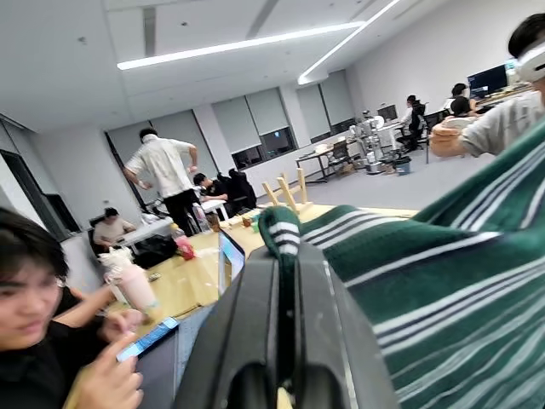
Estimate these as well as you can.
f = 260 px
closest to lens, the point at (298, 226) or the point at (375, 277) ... The point at (298, 226).
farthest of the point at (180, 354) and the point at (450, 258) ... The point at (180, 354).
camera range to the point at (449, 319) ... 11.9 centimetres.
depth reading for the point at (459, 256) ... 12.4 centimetres.
